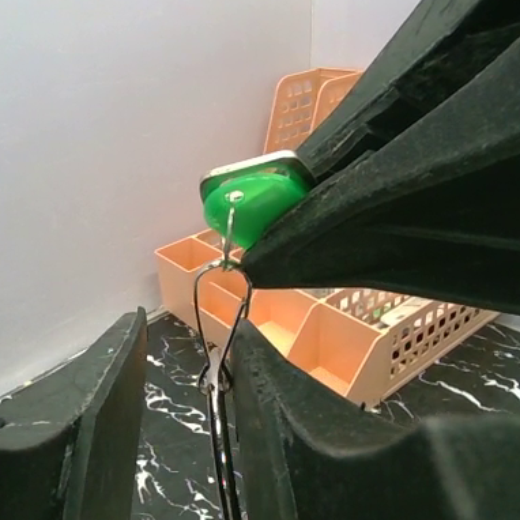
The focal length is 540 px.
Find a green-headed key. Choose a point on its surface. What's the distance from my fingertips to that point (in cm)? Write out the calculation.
Where the fingertips would meet: at (186, 331), depth ≈ 14.9 cm
Green-headed key: at (255, 199), depth ≈ 11.2 cm
Forward = object depth - fingertip depth = 11.2 - 14.9 = -3.7 cm
Right of the fingertips ≈ 1.5 cm
Down from the fingertips ≈ -3.2 cm
Distance = √(forward² + right² + down²) = √((-3.7)² + 1.5² + (-3.2)²) = 5.1 cm
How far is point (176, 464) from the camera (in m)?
0.507
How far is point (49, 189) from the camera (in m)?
0.628
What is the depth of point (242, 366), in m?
0.108
